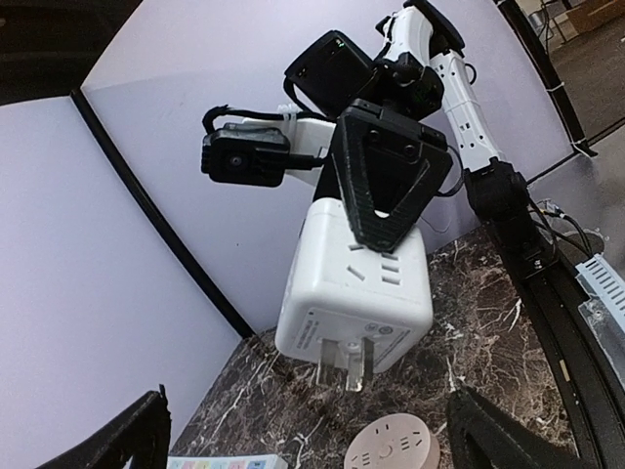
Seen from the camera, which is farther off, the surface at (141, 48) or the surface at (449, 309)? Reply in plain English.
the surface at (141, 48)
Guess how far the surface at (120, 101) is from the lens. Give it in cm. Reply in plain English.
Looks like 82.0 centimetres.
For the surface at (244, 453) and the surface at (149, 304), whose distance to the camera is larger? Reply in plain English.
I think the surface at (149, 304).
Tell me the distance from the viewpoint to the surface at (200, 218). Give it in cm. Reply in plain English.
That's 89.9 centimetres.
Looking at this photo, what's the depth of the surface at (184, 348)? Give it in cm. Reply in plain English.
The camera is 79.4 centimetres from the surface at (184, 348).
